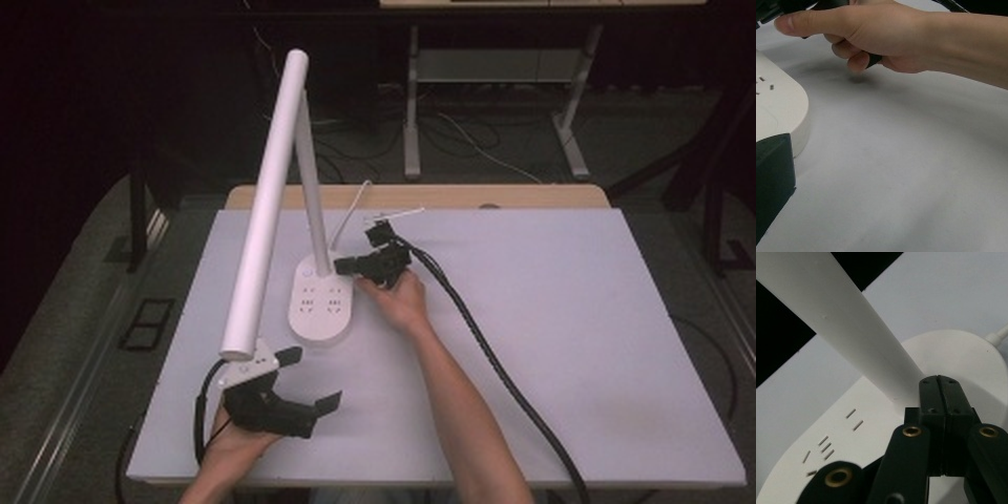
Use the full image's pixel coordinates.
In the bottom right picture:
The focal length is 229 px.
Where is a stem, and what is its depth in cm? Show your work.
Pixel: (850, 326)
Endpoints: (817, 333), (857, 288)
Size in pixels = √((857 - 817)² + (333 - 288)²) = 60 px
Actual size ≈ 2.2 cm
Depth = focal length × actual size / size in pixels = 229 × 2.2 / 60 = 8.4 cm
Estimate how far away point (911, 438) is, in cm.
6.5
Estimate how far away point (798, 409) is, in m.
0.237
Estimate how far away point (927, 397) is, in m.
0.084
